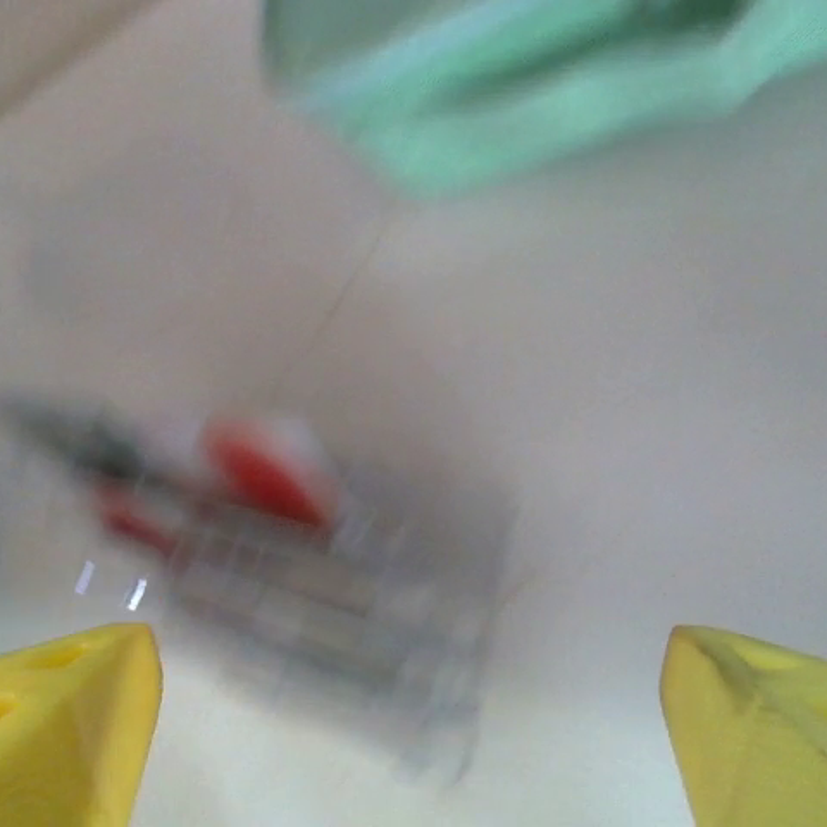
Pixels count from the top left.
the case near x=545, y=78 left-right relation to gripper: right
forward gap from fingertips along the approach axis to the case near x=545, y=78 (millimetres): 188
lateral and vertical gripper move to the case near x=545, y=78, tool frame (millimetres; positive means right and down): [45, -71]
